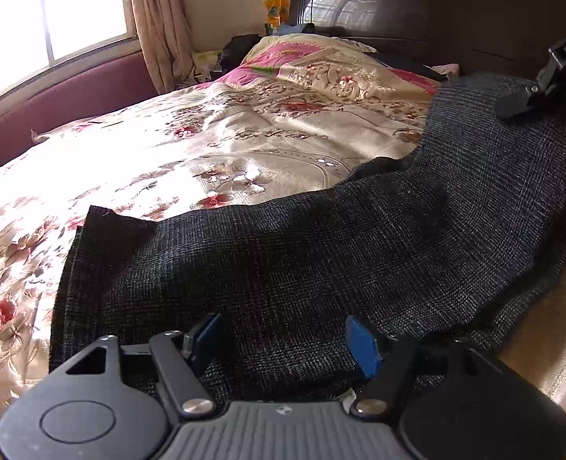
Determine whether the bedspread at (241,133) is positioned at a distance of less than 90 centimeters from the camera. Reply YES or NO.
YES
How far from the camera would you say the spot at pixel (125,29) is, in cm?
~171.9 centimeters
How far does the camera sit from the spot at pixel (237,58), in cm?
~140.0 centimeters
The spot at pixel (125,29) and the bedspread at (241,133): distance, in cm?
~220.7 centimeters
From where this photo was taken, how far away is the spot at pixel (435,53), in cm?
~76.5 centimeters
